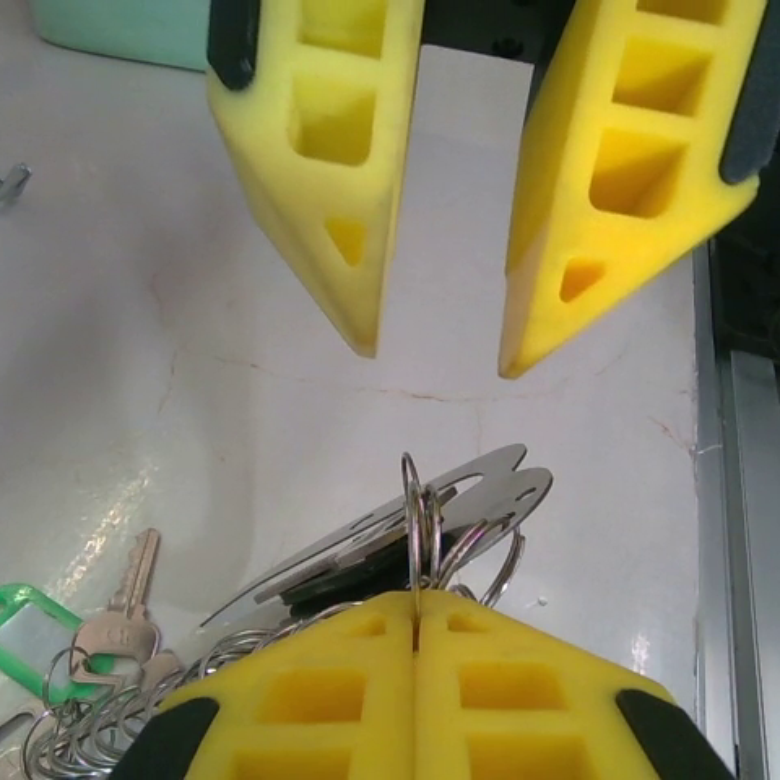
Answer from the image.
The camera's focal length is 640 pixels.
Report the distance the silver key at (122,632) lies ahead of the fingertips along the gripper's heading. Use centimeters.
Roughly 7.4cm.
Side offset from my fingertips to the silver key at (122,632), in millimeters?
Left: 90mm.
